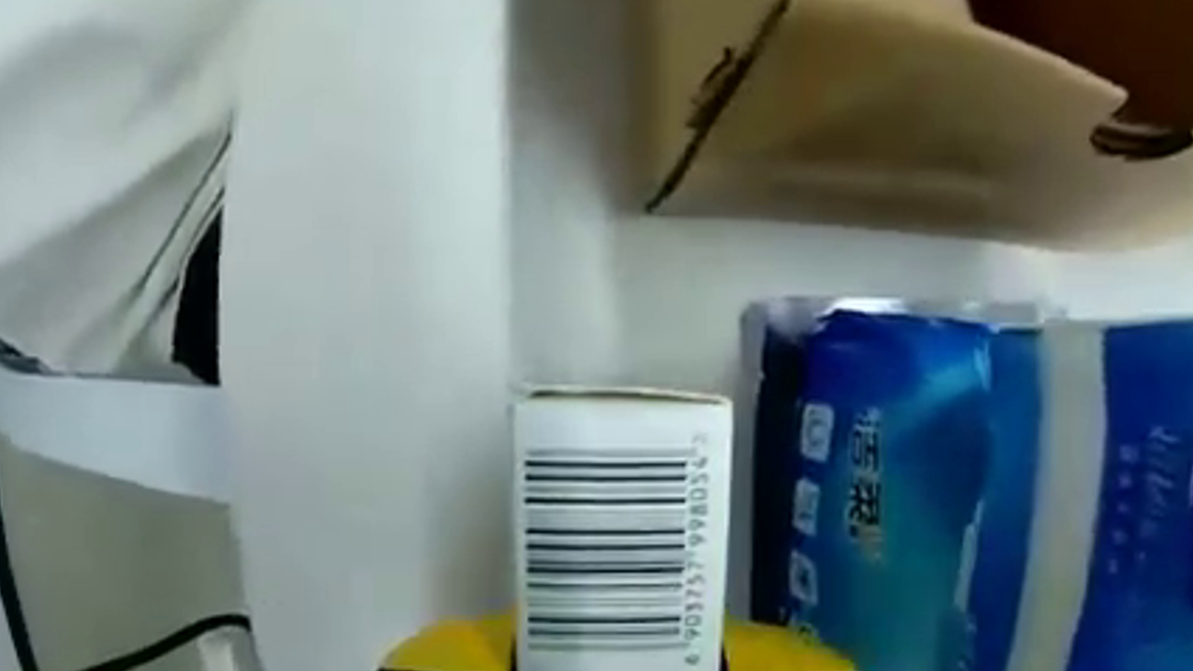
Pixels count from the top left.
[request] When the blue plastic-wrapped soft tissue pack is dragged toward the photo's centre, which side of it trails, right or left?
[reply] right
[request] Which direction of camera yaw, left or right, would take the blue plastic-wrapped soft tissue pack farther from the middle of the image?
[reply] left
